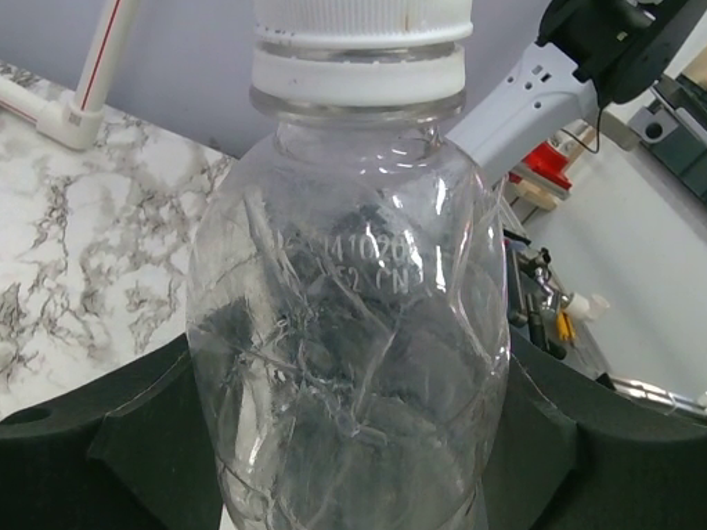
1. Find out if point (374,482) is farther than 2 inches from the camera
yes
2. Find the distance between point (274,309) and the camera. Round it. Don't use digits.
three inches
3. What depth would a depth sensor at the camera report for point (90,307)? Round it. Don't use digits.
seventeen inches
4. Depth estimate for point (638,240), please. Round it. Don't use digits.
one hundred inches
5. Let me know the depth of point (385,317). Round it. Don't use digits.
three inches
